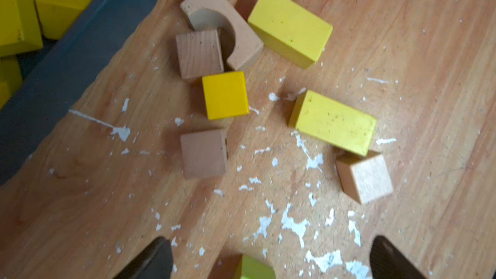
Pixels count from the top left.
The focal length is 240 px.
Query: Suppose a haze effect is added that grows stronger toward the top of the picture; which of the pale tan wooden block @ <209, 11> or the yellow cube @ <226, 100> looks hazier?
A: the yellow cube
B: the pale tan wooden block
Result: B
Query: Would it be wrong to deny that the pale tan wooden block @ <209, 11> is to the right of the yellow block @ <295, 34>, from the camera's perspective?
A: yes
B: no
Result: B
